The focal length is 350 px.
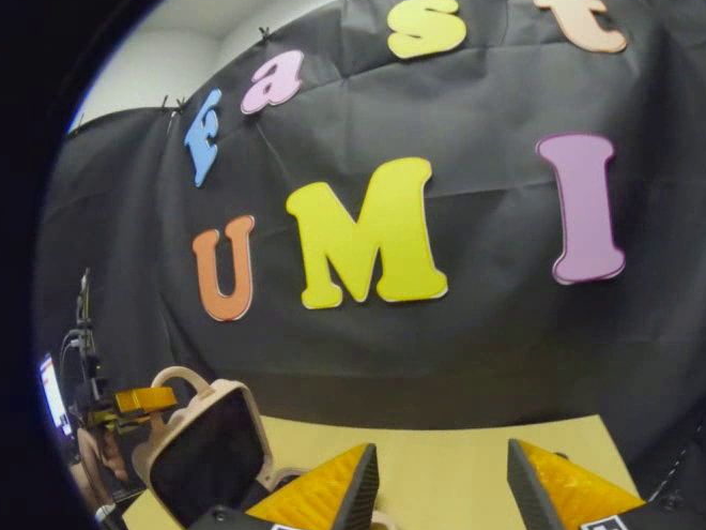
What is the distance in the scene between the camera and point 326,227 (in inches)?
31.94

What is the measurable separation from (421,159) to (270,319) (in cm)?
56.7

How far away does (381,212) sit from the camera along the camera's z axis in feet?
2.48

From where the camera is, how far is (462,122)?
0.67m

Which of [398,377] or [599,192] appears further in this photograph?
[398,377]

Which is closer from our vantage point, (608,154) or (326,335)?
(608,154)

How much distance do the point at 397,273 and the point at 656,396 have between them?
70.6 cm

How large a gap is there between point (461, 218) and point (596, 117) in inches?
15.45

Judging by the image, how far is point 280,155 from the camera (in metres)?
0.84

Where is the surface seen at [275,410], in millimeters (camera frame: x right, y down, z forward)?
(-246, 461, 934)

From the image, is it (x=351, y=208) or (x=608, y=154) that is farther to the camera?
(x=351, y=208)

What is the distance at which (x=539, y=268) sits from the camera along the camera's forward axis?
63.2cm

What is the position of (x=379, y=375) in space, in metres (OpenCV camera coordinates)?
(0.058, 0.293, 0.797)

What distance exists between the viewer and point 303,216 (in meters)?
0.83

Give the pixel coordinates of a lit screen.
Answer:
(50,393)

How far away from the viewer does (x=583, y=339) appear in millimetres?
605

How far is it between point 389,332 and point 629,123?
75.4 centimetres

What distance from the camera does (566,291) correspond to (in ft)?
2.01
